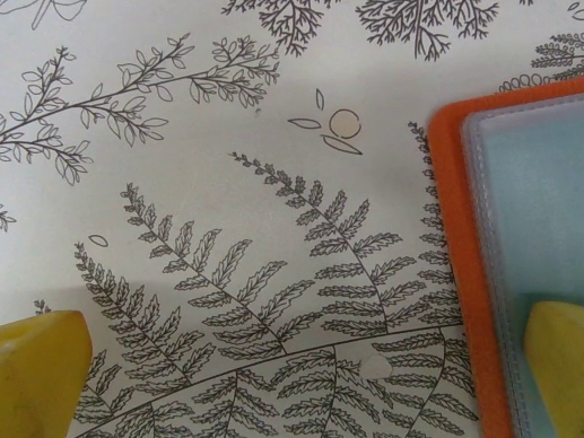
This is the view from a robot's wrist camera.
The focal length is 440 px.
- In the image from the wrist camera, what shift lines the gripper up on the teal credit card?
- right by 0.056 m / up by 0.029 m
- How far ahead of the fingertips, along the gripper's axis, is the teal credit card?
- 0.017 m
